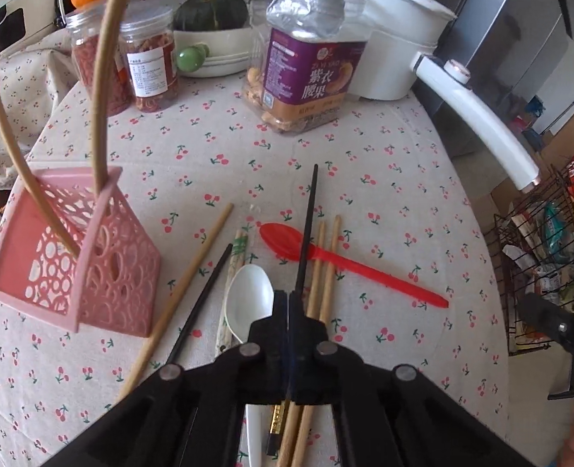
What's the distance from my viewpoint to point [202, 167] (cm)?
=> 22.2
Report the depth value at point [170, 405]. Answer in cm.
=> 5.2
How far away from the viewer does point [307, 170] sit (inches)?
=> 9.5
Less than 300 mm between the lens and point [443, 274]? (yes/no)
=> Yes.
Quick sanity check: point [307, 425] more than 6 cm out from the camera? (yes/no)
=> Yes.
